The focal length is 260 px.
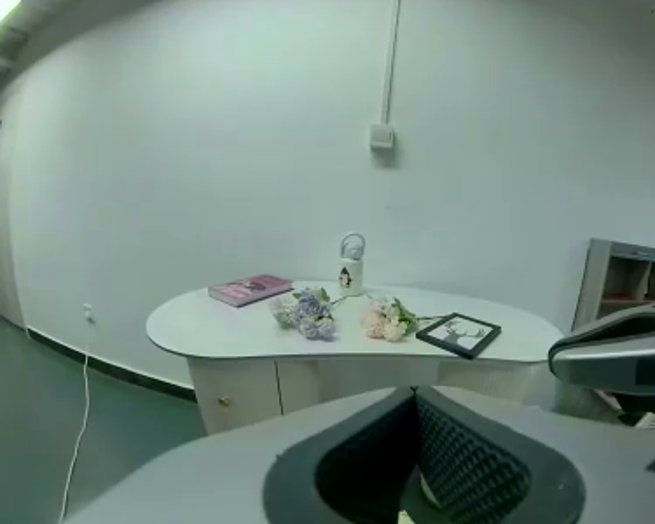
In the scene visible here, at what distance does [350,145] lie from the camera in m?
0.98

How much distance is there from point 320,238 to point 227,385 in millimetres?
622

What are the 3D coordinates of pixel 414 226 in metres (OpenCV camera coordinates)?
(0.331, -0.141, 0.975)

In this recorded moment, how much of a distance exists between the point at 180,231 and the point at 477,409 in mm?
1362

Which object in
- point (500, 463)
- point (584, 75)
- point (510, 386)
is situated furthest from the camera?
point (584, 75)

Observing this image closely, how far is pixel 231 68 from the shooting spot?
1.04 m

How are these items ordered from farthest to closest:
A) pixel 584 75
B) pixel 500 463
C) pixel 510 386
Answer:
pixel 584 75 → pixel 510 386 → pixel 500 463

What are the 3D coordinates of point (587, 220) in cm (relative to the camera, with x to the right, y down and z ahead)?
(112.7, -19.1, 78.3)

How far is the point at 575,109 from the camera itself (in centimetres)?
71.4

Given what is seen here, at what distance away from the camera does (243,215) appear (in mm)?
1125

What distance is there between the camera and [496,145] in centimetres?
84.3

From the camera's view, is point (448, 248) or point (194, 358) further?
point (448, 248)

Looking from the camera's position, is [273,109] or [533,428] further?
[273,109]

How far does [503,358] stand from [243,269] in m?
1.03

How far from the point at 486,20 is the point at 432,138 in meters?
0.65

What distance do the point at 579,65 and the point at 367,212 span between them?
1.23 metres

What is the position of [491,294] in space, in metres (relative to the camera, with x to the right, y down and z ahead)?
(0.672, 0.141, 0.945)

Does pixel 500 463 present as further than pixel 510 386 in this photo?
No

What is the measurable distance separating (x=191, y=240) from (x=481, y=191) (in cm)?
125.9

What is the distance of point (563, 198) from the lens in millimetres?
801

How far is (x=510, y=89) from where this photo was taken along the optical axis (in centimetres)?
78.5

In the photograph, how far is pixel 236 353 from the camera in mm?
560

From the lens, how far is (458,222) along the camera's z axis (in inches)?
36.72
